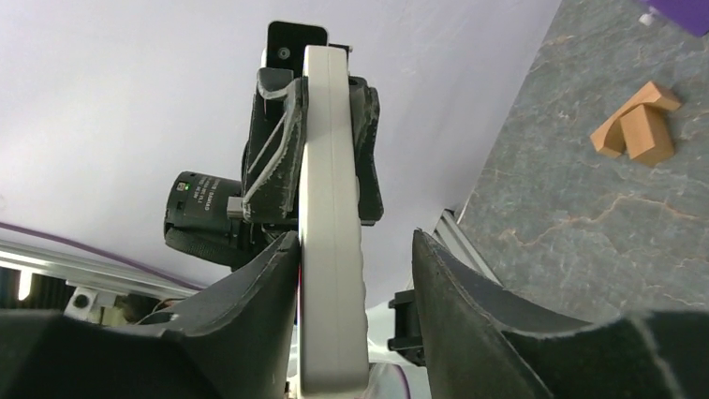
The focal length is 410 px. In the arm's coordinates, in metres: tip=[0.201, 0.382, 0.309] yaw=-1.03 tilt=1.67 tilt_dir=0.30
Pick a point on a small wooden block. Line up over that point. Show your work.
Small wooden block: pixel (649, 143)
Spot straight below the gripper: right of the image
Offset right in the image ~ 0.033 m (measured parallel to the ground, though from here the point appears left of the landing spot)
Offset up in the image ~ 0.204 m
Image right, in the arm's axes = (cos(yaw), sin(yaw)) = (cos(-1.03), sin(-1.03)) = (0.515, -0.857)
Image up, in the arm's axes = (-sin(yaw), cos(yaw)) = (0.857, 0.515)
Move = offset right * image right + offset up * image up = 0.033 * (0.515, -0.857) + 0.204 * (0.857, 0.515) = (0.192, 0.077) m
Goal = tip + move = (0.201, 0.382) + (0.192, 0.077) = (0.393, 0.459) m
Length of the move = sqrt(0.192**2 + 0.077**2) = 0.207 m
Lined up already (within 0.02 m)? 0.207 >= 0.02, so no
